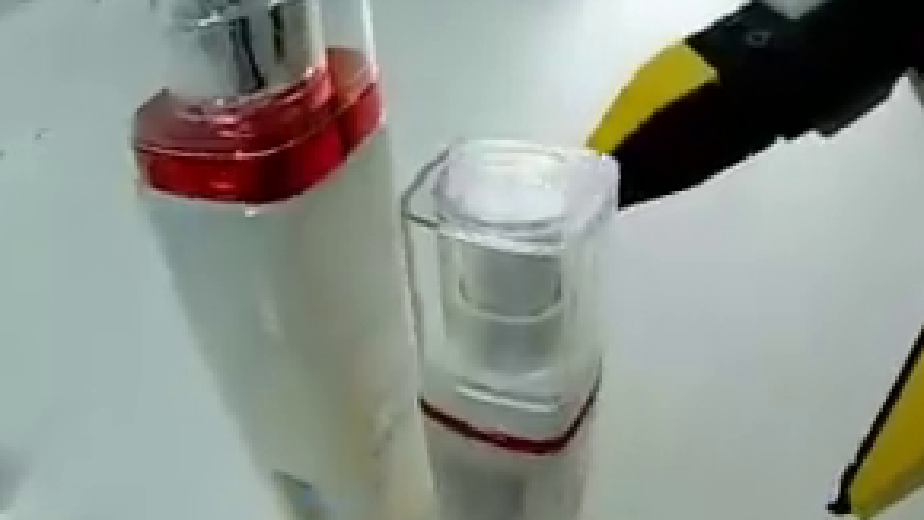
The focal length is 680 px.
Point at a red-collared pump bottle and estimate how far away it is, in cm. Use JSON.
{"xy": [508, 218], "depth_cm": 9.3}
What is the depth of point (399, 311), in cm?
13.5
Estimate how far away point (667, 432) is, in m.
0.213
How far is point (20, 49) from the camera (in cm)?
57.1
